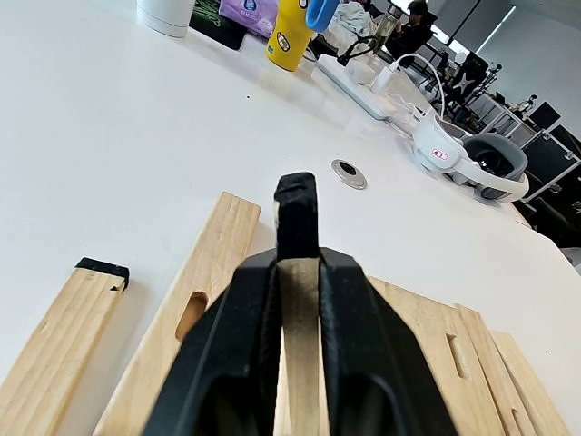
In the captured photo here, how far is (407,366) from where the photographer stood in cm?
5.4

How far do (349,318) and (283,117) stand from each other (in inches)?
15.47

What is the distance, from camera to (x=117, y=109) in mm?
246

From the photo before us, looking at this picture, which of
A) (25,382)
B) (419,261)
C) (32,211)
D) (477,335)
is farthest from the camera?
(419,261)

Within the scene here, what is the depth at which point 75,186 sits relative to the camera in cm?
18.1

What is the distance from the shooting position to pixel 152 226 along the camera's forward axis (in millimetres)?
190

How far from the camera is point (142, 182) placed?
0.210 meters

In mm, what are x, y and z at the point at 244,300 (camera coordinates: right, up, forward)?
(-13, -16, 70)

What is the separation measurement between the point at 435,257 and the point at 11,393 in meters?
0.383

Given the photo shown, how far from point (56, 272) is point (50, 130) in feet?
0.400

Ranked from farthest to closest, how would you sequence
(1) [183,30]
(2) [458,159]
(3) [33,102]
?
(2) [458,159] > (1) [183,30] > (3) [33,102]

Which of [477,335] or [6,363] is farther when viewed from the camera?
[477,335]

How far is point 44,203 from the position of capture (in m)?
0.165

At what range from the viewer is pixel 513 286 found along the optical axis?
16.00 inches

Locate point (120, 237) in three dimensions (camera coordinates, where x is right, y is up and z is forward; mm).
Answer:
(-111, 0, 174)

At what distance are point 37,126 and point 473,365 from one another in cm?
37.6

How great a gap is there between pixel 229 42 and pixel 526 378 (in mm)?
634

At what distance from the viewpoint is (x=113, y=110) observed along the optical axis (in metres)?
0.243

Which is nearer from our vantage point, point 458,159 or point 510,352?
point 510,352

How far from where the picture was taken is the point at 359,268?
78 millimetres

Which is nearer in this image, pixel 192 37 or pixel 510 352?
pixel 510 352

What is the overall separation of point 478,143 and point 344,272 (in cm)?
77.2

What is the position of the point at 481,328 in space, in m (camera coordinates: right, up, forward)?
(0.178, -0.087, 0.265)
